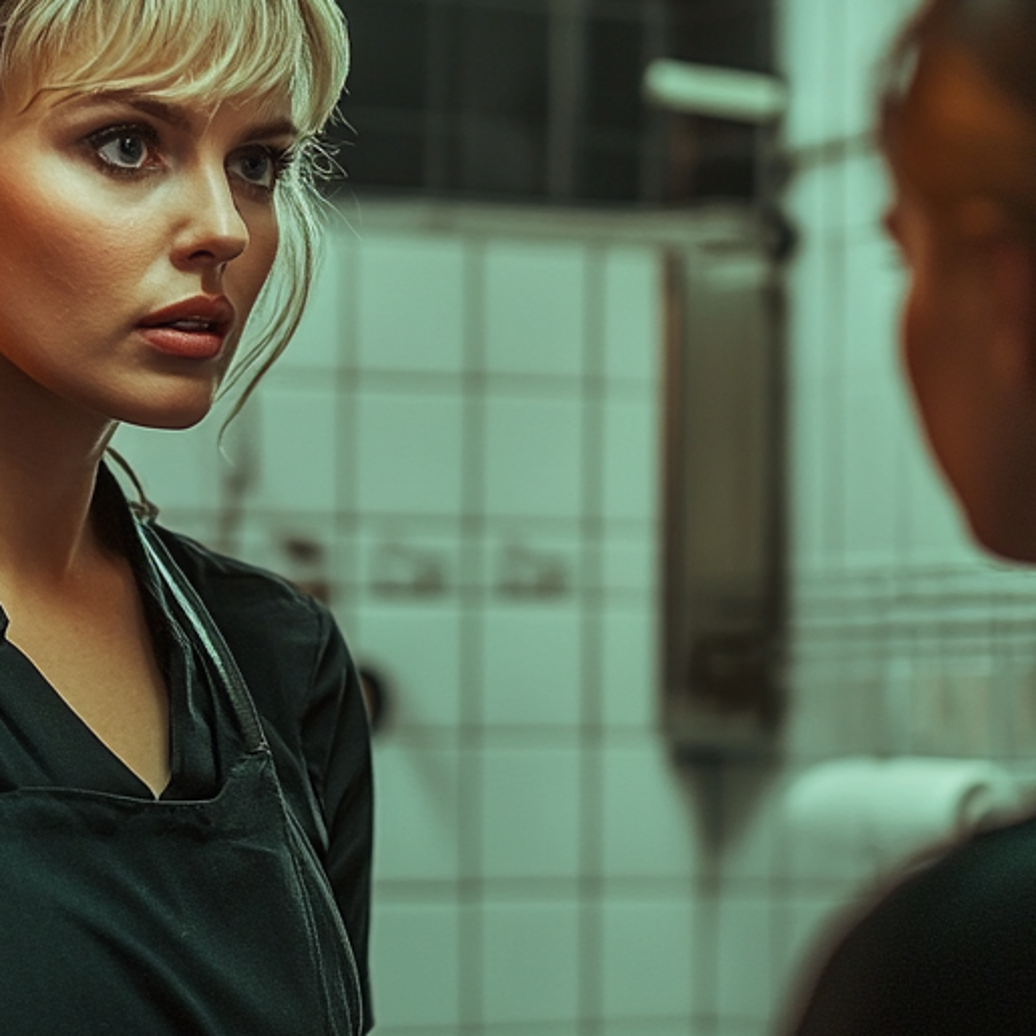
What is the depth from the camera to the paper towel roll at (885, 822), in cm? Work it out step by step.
Edge pixels: (782, 808), (1015, 802)
Real span parallel to the image plane ≈ 25.0 cm
Span in pixels = sqrt((1015 - 782)^2 + (808 - 802)^2) = 233 px
Focal length ≈ 2600 px
Depth = focal length * real span / span in pixels = 2600 * 25.0 / 233 = 279.0 cm
